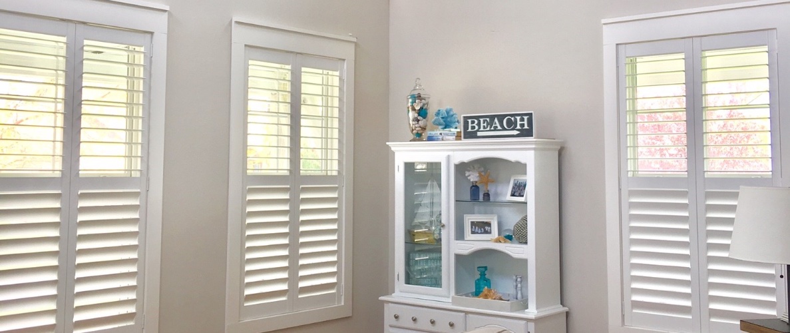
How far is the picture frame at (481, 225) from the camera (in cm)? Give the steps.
Opposite edges: (464, 227), (498, 227)
Physical span ≈ 19.2 cm
Apparent span = 498 − 464 = 34 px
Focal length ≈ 630 px
Distance from the camera = focal length × physical span / apparent span = 630 × 19.2 / 34 = 355.8 cm
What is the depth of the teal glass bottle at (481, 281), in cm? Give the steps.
Opposite edges: (479, 266), (478, 296)
Physical span ≈ 17.3 cm
Apparent span = √((479 − 478)² + (296 − 266)²) = 30 px
Distance from the camera = focal length × physical span / apparent span = 630 × 17.3 / 30 = 363.3 cm
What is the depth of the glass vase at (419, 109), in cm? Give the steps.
Opposite edges: (417, 77), (417, 140)
Physical span ≈ 38.3 cm
Apparent span = 140 − 77 = 63 px
Distance from the camera = focal length × physical span / apparent span = 630 × 38.3 / 63 = 383.0 cm
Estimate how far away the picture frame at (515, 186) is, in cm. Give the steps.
Opposite edges: (516, 174), (516, 201)
Physical span ≈ 14.8 cm
Apparent span = 201 − 174 = 27 px
Distance from the camera = focal length × physical span / apparent span = 630 × 14.8 / 27 = 345.3 cm
